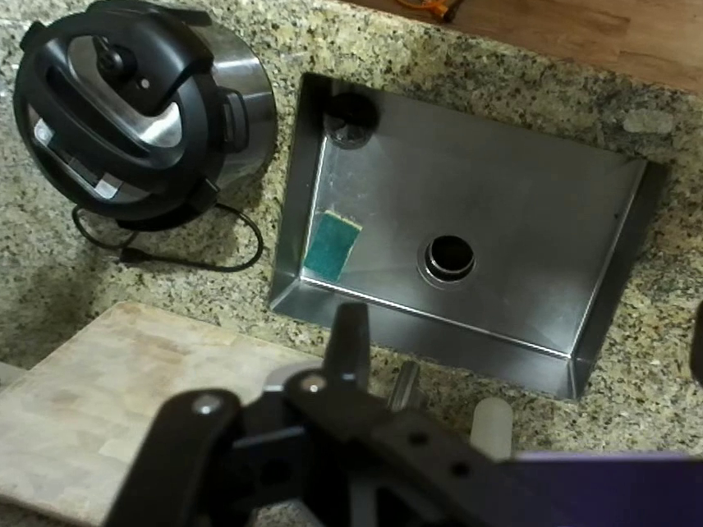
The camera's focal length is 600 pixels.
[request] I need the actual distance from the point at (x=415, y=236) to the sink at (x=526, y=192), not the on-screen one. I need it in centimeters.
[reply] 20.1 cm
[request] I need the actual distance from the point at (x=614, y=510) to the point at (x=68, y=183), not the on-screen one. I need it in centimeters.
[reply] 72.2 cm
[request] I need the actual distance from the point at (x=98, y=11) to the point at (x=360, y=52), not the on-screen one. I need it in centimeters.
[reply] 30.8 cm
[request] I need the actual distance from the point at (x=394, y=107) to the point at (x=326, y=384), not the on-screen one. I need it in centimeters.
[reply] 89.9 cm
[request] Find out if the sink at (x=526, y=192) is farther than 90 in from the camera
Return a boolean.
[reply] False
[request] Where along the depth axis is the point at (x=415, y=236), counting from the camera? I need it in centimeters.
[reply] About 103.0 cm.
